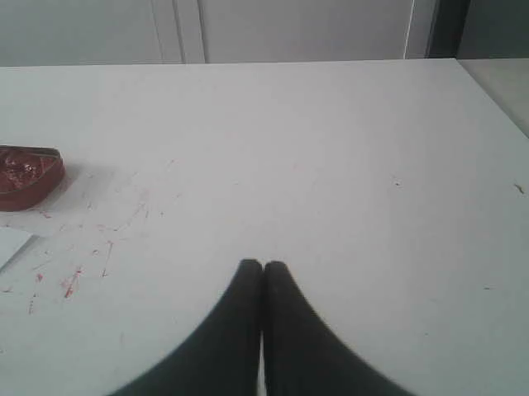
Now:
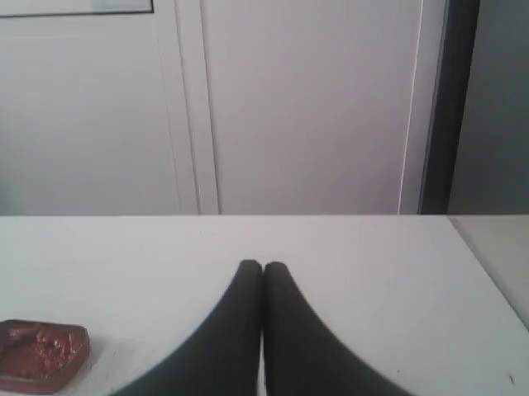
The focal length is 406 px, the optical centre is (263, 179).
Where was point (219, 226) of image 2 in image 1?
[205, 72]
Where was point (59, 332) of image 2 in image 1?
[30, 156]
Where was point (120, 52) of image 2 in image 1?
out of view
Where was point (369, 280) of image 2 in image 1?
[368, 111]
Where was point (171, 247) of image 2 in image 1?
[152, 91]
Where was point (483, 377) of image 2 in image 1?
[490, 184]
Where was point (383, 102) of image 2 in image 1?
out of view
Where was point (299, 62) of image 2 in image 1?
out of view
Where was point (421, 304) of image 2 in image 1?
[425, 127]
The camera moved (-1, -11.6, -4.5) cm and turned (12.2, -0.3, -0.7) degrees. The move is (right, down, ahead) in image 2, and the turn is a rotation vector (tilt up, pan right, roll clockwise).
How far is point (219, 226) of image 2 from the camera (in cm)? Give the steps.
Same point in image 1: (205, 72)
Lens distortion: small
Without the rotation = (205, 72) rotated by (-12.2, 0.3, 0.7) degrees = (210, 160)
Parallax in y = 160 - 226 = -66 px
Pixels from centre = 160 - 179 = -19 px
Depth = (focal length · move down - pixels from centre · move ahead) / parallax = (406 · (-11.6) - (-19) · (-4.5)) / (-66) = (-4709.6 - 85.5) / (-66) = -4795.1 / (-66) = 72.7 cm
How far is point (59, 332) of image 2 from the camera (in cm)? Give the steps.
Same point in image 1: (30, 156)
Lens distortion: small
Without the rotation = (30, 156) rotated by (-12.2, 0.3, 0.7) degrees = (30, 240)
Parallax in y = 240 - 332 = -92 px
Pixels from centre = 240 - 179 = 61 px
Depth = (focal length · move down - pixels from centre · move ahead) / parallax = (406 · (-11.6) - 61 · (-4.5)) / (-92) = (-4709.6 - (-274.5)) / (-92) = -4435.1 / (-92) = 48.2 cm
